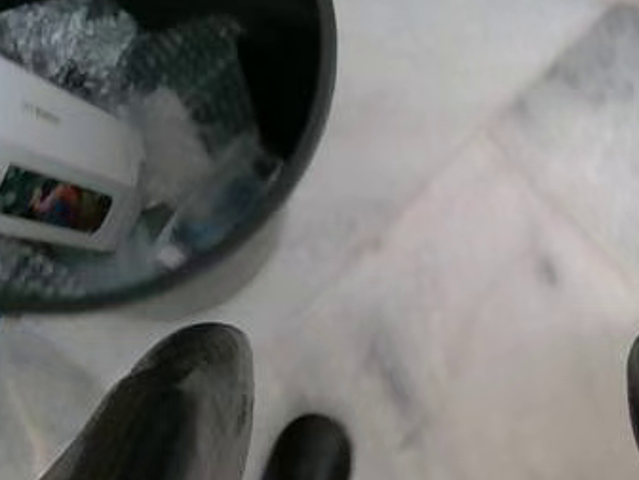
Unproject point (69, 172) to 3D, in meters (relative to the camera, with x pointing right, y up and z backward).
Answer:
(-0.174, 0.046, -0.540)

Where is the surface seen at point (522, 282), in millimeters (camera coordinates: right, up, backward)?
(179, -39, -676)

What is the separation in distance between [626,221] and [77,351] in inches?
19.62

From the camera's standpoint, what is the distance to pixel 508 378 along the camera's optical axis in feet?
2.160

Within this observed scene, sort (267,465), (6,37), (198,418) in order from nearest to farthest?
(198,418) < (6,37) < (267,465)

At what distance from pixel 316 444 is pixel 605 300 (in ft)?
0.941

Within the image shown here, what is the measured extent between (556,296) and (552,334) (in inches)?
1.34

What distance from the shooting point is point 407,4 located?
0.722m

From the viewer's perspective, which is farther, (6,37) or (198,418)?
(6,37)

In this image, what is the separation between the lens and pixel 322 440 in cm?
62.2

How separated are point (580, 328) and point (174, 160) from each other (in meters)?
0.381

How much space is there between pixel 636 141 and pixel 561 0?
0.487 ft

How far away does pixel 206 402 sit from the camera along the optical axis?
0.075 metres

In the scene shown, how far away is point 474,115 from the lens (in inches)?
27.68

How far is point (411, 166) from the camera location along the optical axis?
69.2cm

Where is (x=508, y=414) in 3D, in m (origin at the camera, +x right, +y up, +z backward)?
(0.163, -0.152, -0.652)

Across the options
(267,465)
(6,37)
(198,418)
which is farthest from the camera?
(267,465)

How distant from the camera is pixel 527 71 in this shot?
0.713 metres

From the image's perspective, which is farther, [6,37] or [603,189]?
[603,189]

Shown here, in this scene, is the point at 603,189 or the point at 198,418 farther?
the point at 603,189

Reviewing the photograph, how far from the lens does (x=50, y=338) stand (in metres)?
0.655

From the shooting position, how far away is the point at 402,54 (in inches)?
28.04

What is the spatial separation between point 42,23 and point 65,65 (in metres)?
0.032
